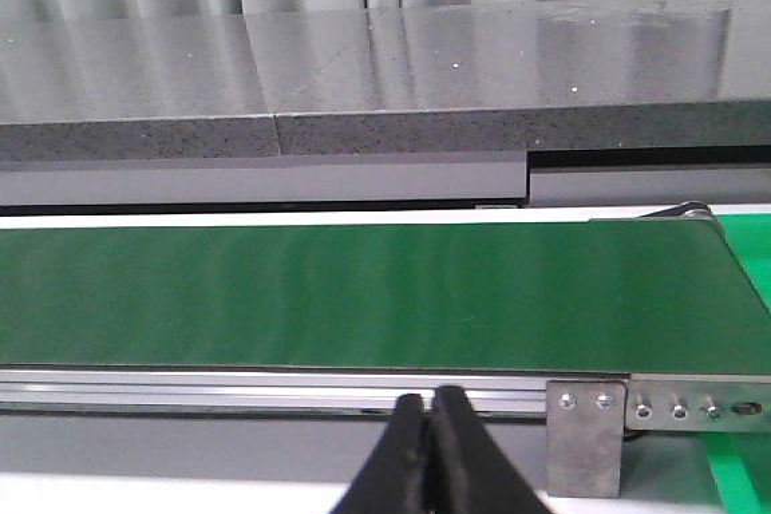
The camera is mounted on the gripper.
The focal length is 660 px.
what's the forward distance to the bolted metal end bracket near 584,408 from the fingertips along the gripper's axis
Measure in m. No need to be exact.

0.15m

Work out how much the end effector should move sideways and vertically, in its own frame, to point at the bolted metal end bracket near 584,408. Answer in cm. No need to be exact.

right: 7cm and down: 9cm

